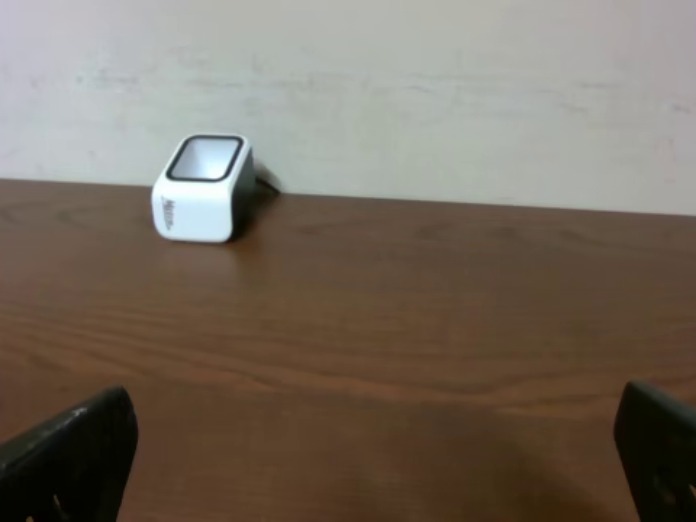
- Tell me if the pale wall near (492, 87) is farther away than the point at (660, 283).
- yes
- Estimate how far from the lens the point at (190, 221) is. Measure in millimeters. No need to be exact.
- 494mm
- I'd like the distance from the camera to the point at (170, 135). Measure in millimeters. No need to be exact.
- 613mm
